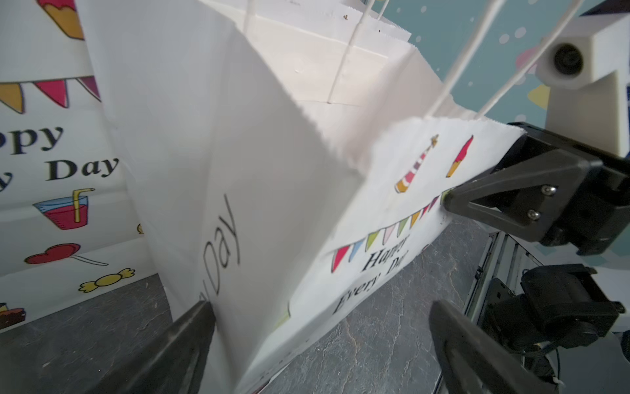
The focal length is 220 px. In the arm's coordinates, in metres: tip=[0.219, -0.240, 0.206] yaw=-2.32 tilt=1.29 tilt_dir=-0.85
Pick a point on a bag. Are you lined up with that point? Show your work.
Bag: at (73, 245)
Going straight down, the gripper lands at: (253, 385)
Offset right in the image ~ -0.161 m
Offset up in the image ~ 0.060 m
Image right, in the arm's axes = (cos(yaw), sin(yaw)) = (cos(-2.32), sin(-2.32)) = (-0.681, -0.732)
Image up, in the arm's axes = (-sin(yaw), cos(yaw)) = (0.732, -0.681)
Move = offset right * image right + offset up * image up = -0.161 * (-0.681, -0.732) + 0.060 * (0.732, -0.681) = (0.154, 0.077) m
New position = tip + move = (0.219, -0.240) + (0.154, 0.077) = (0.373, -0.163) m
Distance to move = sqrt(0.154**2 + 0.077**2) = 0.172 m
Lined up (within 0.02 m)? 0.172 >= 0.02, so no
